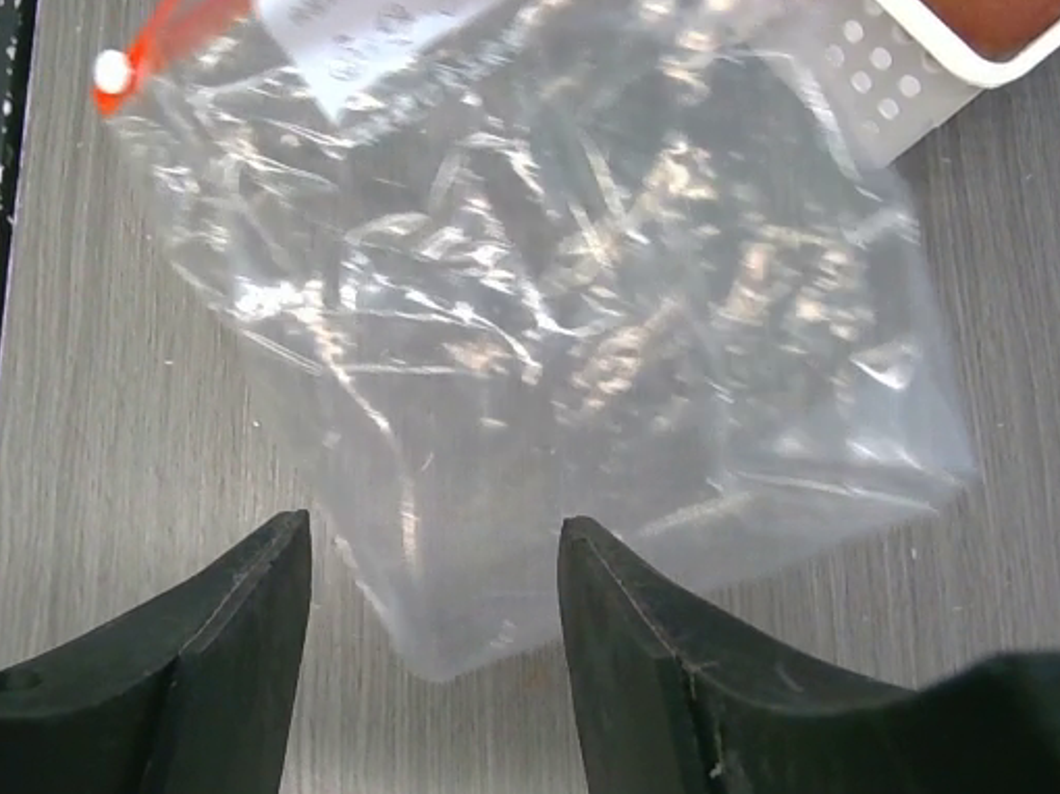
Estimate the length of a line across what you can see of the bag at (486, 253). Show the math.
Real size ≈ 26.0 cm
Edge pixels: (243, 344), (835, 123)
Apparent size = √((835 − 243)² + (344 − 123)²) = 632 px
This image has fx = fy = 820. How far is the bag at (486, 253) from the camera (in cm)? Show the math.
Distance from the camera = focal length × real size / apparent size = 820 × 26.0 / 632 = 33.7 cm
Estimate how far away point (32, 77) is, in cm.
35.4
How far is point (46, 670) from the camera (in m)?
0.079
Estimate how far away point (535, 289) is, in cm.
33.0
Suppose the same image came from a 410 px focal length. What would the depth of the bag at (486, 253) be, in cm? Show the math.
Distance from the camera = focal length × real size / apparent size = 410 × 26.0 / 632 = 16.9 cm
